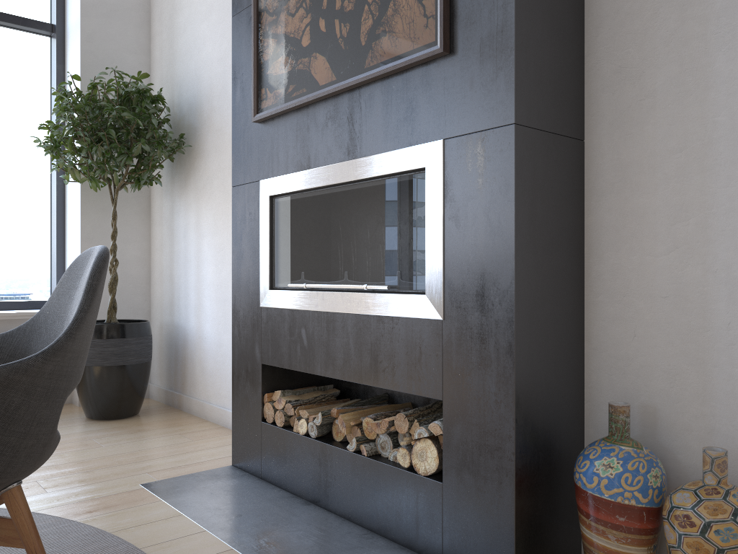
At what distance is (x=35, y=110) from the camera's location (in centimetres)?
428

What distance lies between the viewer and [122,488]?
2463 mm

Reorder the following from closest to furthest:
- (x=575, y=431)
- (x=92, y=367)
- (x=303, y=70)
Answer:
(x=575, y=431)
(x=303, y=70)
(x=92, y=367)

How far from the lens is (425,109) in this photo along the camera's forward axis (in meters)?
1.86

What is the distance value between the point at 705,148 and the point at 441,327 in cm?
81

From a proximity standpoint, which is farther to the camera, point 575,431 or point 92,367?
point 92,367

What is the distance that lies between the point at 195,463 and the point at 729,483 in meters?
2.10

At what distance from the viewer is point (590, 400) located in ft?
5.93

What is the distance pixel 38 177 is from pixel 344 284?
3.09 m

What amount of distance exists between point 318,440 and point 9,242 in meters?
3.00

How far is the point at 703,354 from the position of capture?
1.57 meters

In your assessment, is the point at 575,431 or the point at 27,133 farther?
the point at 27,133

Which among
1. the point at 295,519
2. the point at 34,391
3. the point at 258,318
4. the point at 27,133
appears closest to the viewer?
the point at 34,391

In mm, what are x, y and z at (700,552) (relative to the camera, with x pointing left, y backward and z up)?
(-710, -1370, -589)

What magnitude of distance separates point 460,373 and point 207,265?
88.8 inches

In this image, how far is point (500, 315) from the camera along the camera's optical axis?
165 centimetres

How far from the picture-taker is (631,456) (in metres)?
1.54

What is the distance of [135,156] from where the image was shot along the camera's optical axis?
3.82m

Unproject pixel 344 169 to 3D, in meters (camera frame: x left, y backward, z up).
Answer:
(0.08, -2.15, 0.36)

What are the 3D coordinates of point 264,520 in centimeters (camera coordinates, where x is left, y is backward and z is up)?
(35, -214, -81)

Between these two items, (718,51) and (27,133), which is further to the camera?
(27,133)

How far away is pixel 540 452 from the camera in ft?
5.54

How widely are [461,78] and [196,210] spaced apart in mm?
2391
